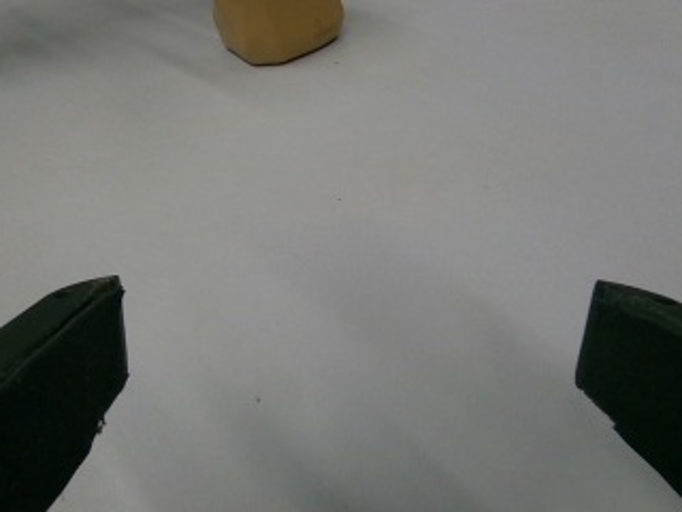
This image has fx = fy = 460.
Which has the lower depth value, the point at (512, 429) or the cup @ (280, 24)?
Closer: the point at (512, 429)
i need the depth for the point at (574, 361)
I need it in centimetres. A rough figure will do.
The depth is 15 cm.
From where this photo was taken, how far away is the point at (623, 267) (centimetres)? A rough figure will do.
About 18 cm from the camera.
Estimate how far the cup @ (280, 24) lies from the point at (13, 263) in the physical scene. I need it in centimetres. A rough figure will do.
They're about 20 cm apart.
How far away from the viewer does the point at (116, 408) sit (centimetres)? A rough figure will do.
The camera is 15 cm from the point at (116, 408).
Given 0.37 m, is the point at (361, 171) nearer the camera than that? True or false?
true
